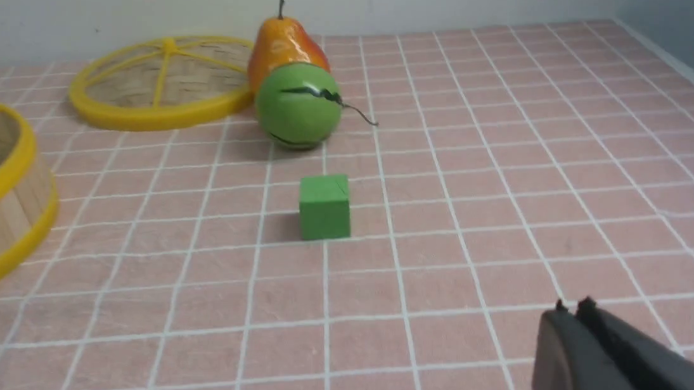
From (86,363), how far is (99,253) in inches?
4.08

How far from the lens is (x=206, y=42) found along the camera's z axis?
67.8 centimetres

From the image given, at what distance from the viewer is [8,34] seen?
731 millimetres

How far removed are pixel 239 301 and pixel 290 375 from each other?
71 millimetres

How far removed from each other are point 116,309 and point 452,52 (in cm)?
49.2

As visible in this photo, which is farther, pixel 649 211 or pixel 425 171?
pixel 425 171

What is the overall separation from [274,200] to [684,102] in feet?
1.316

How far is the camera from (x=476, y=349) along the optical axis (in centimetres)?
32.0

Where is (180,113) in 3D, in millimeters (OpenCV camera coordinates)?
(-163, -80, 567)

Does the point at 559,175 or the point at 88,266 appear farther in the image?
the point at 559,175

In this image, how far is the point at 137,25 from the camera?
73.6 cm

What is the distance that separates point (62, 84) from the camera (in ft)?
2.234

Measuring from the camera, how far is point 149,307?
365 millimetres

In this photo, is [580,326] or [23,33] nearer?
[580,326]

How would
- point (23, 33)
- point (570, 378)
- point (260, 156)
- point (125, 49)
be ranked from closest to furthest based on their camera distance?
1. point (570, 378)
2. point (260, 156)
3. point (125, 49)
4. point (23, 33)

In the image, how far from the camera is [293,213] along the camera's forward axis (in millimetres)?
442

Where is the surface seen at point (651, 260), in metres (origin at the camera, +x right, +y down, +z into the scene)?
(0.197, 0.043, 0.373)

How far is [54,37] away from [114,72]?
0.172 meters

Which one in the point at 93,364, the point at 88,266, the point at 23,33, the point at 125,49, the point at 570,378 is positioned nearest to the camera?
the point at 570,378

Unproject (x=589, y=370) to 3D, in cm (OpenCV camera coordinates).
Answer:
(3.8, 2.7, 8.9)

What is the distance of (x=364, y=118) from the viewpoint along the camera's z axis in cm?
56.6

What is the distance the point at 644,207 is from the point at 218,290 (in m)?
0.308

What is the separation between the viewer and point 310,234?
41.0 centimetres
